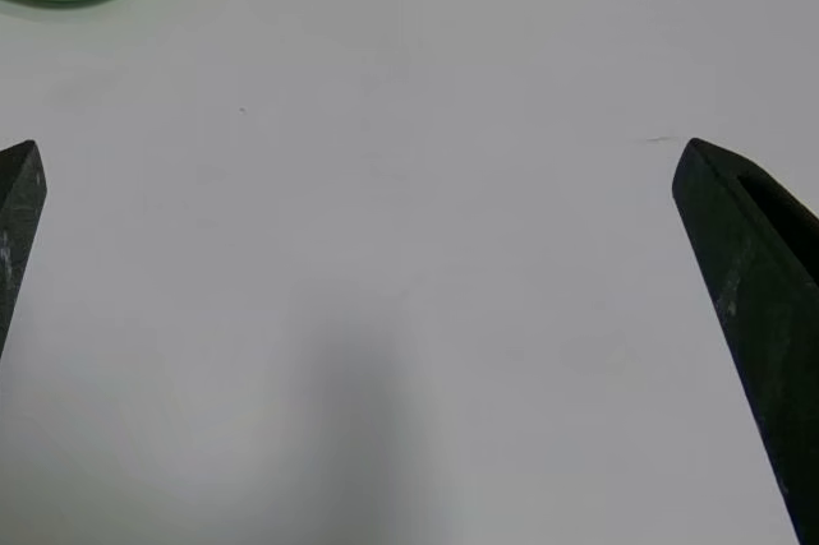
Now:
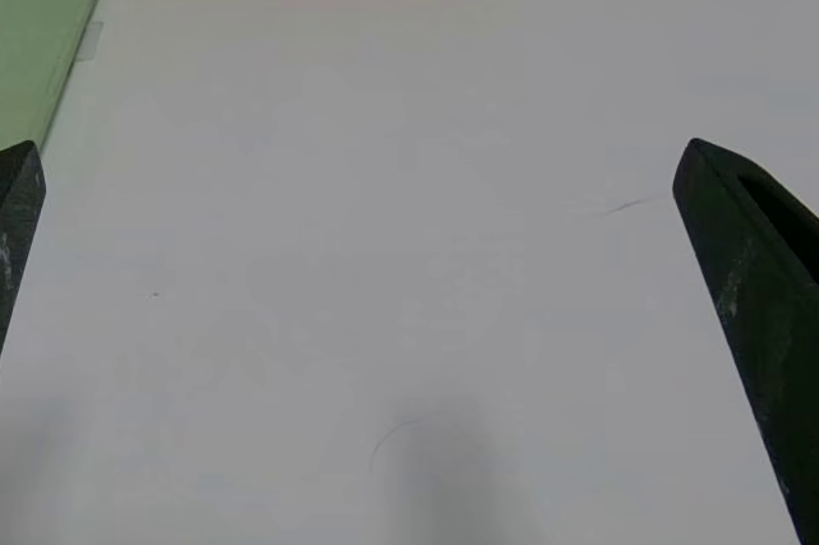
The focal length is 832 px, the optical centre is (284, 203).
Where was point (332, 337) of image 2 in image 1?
[389, 184]
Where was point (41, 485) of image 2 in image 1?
[129, 243]
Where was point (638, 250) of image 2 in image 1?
[662, 179]
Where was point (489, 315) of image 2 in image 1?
[524, 200]
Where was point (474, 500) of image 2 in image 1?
[480, 341]
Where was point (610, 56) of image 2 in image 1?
out of view
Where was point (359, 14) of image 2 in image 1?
out of view
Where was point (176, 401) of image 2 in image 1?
[250, 204]
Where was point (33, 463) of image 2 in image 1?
[124, 224]
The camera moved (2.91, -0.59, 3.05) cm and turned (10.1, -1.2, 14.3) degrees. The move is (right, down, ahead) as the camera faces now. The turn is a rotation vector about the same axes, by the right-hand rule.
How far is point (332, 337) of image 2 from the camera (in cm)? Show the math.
Match in image 1: (389, 184)
Lens distortion: small
Corrected for the turn = (389, 184) rotated by (-10.1, 1.2, -14.3) degrees = (418, 302)
Disparity in x = 418 - 332 = 86 px
Pixels from centre = 418 - 284 = 134 px
Depth = (focal length * move right - pixels from centre * move ahead) / disparity = (832 * 2.91 - 134 * 3.05) / 86 = (2421.12 - 408.7) / 86 = 2012.42 / 86 = 23.4 cm
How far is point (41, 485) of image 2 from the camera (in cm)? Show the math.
Match in image 1: (129, 243)
Lens distortion: small
Corrected for the turn = (129, 243) rotated by (-10.1, 1.2, -14.3) degrees = (176, 427)
Disparity in x = 176 - 41 = 135 px
Pixels from centre = 176 - 284 = -108 px
Depth = (focal length * move right - pixels from centre * move ahead) / disparity = (832 * 2.91 - (-108) * 3.05) / 135 = (2421.12 - (-329.4)) / 135 = 2750.52 / 135 = 20.4 cm
